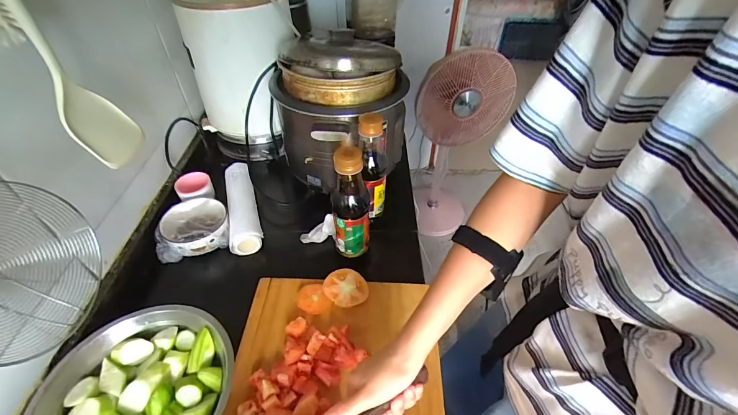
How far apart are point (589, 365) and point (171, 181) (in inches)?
32.52

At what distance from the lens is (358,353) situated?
0.50 meters

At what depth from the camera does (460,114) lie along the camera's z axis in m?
1.42

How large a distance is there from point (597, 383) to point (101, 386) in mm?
586

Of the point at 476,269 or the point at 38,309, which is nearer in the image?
the point at 476,269

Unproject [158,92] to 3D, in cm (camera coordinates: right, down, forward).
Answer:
(-50.3, -27.4, 82.9)

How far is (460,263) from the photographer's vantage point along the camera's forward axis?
0.37 metres

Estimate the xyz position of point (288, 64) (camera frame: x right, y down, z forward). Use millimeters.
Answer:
(-151, -267, 650)

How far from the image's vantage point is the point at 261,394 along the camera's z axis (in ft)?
1.49

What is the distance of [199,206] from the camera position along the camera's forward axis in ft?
2.32

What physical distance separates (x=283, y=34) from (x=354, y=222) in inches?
20.57

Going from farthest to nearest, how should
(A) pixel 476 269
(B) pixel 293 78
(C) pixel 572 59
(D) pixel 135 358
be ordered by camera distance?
(B) pixel 293 78
(D) pixel 135 358
(A) pixel 476 269
(C) pixel 572 59

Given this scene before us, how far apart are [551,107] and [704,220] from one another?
0.13 metres

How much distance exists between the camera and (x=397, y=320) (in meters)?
0.55

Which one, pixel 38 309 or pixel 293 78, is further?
pixel 293 78

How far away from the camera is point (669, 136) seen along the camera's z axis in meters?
0.20

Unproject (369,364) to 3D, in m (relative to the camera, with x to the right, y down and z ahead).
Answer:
(0.000, 0.175, 0.387)

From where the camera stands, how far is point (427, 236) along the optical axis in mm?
1918

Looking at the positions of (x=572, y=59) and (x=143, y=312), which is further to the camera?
(x=143, y=312)

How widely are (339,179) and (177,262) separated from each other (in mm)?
372

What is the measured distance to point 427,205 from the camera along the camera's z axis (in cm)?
208.3

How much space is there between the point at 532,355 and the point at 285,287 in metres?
0.39

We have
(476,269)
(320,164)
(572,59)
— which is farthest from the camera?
(320,164)
